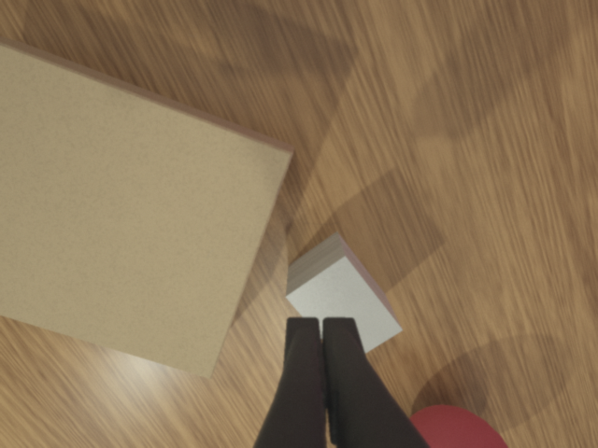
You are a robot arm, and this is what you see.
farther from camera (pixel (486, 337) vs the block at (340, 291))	Pixel (486, 337).
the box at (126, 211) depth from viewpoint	12.5 cm.
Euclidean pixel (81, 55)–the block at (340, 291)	14.4 cm.
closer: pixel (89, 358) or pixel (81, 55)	Pixel (81, 55).
